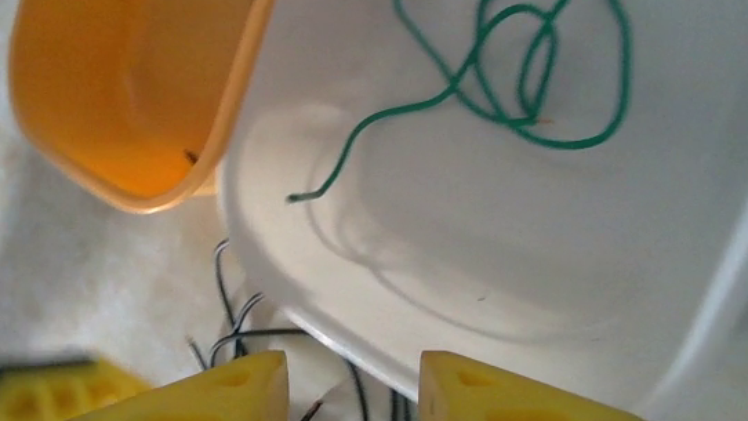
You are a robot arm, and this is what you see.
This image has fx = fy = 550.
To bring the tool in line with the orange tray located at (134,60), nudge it left.
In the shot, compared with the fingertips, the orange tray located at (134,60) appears higher.
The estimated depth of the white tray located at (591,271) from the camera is 19.5 centimetres.
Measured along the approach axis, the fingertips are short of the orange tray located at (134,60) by 24.5 centimetres.
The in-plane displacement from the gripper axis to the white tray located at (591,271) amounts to 8.7 centimetres to the right and 4.5 centimetres down.
